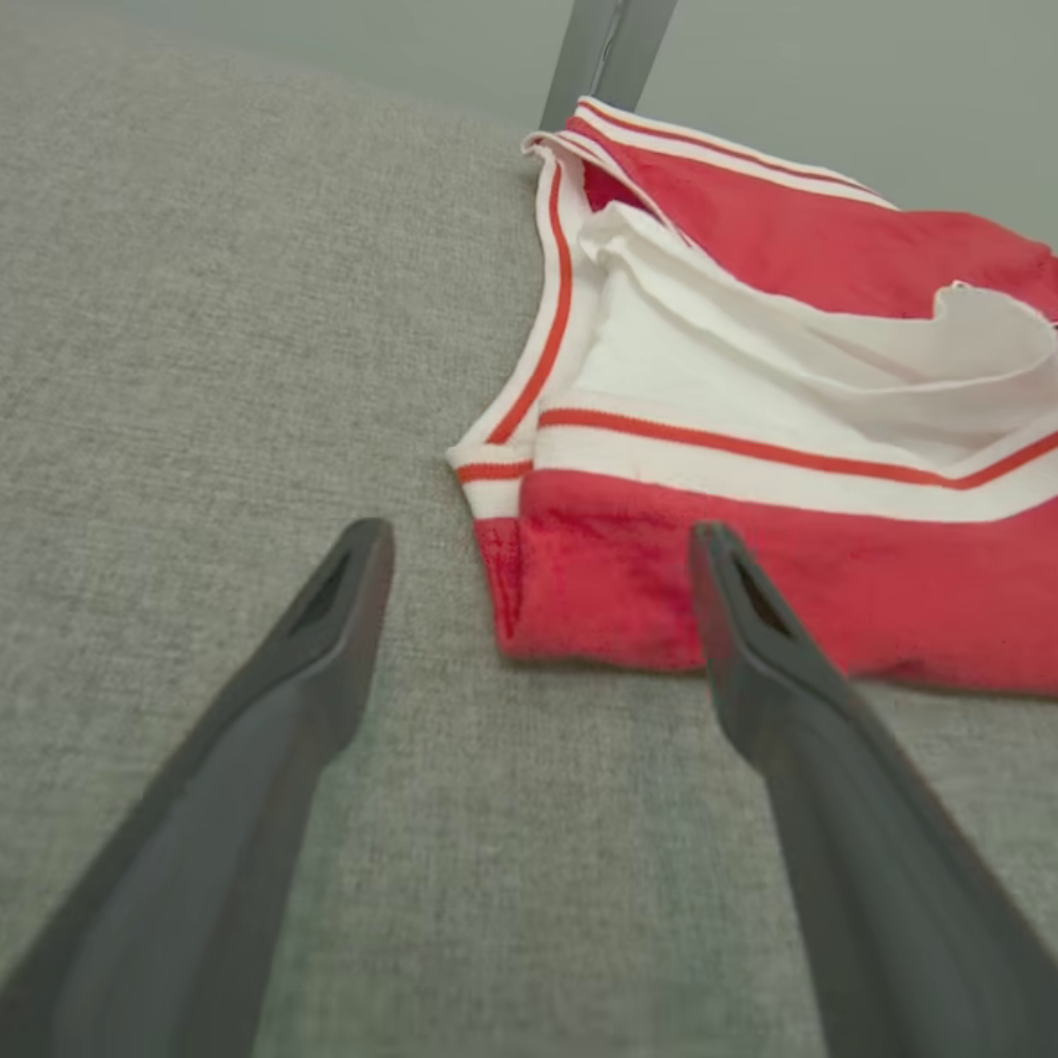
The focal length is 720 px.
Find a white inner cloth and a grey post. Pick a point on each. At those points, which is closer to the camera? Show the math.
White inner cloth: pixel (754, 369), depth ≈ 17.0 cm
Grey post: pixel (607, 53), depth ≈ 55.6 cm
Comparison: 17.0 < 55.6
Answer: white inner cloth
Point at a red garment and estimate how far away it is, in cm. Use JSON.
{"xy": [900, 601], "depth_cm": 13.8}
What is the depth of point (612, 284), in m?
0.18
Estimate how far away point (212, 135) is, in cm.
21.0
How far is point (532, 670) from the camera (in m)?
0.12
